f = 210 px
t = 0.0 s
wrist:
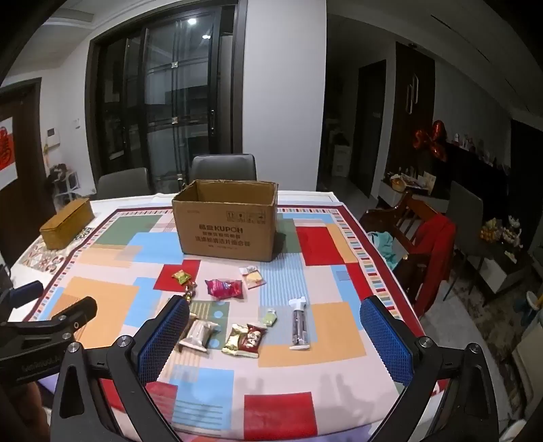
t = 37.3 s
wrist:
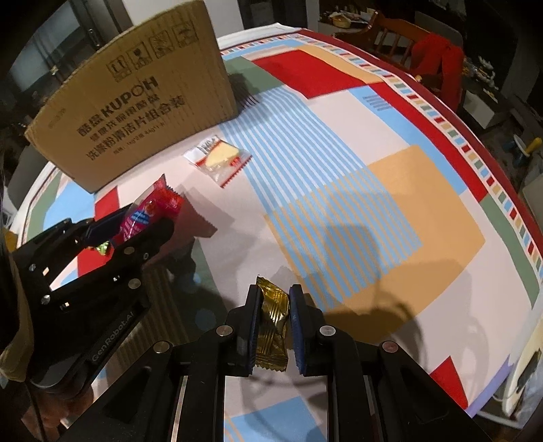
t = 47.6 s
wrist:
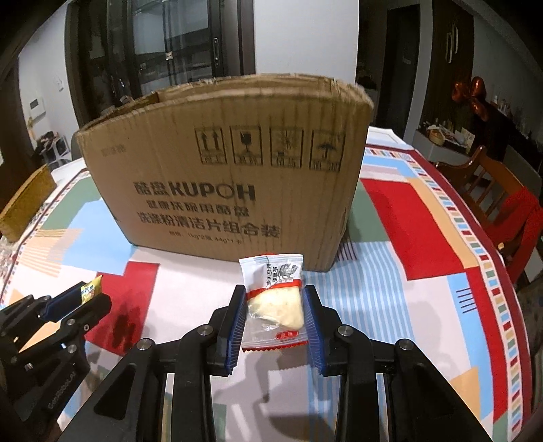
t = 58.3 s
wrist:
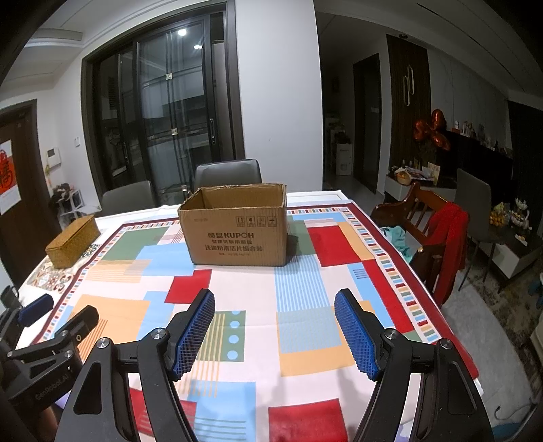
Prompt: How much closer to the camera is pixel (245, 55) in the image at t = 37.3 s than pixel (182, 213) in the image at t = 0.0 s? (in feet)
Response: 0.5 feet

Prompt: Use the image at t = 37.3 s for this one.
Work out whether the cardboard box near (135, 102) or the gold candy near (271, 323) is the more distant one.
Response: the cardboard box

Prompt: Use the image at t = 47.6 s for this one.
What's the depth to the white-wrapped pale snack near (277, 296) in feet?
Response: around 0.4 feet

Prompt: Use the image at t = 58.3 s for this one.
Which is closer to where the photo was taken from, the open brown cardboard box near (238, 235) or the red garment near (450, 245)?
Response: the open brown cardboard box

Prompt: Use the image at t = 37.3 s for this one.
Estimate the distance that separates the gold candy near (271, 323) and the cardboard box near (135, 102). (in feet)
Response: around 0.7 feet

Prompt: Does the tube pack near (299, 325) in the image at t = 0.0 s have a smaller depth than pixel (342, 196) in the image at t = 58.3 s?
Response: yes

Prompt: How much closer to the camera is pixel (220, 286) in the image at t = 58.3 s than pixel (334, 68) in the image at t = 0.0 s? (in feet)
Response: 8.6 feet

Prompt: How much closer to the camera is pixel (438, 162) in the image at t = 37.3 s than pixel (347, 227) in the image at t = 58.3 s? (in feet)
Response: 1.4 feet

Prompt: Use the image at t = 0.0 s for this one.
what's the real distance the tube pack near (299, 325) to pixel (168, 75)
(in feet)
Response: around 6.2 feet

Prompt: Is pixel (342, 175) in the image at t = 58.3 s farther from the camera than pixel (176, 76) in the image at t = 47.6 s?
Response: yes

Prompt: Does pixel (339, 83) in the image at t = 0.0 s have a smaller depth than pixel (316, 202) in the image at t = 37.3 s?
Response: no

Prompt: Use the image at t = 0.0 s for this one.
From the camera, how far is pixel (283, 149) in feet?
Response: around 4.9 feet

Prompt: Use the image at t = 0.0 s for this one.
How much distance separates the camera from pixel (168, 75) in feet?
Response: around 3.9 feet

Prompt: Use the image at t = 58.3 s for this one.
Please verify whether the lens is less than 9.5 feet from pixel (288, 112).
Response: yes

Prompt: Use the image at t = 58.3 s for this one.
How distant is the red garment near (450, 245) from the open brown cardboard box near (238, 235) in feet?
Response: around 2.2 feet

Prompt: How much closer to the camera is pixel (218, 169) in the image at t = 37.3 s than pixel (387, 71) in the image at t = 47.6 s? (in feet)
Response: 6.0 feet

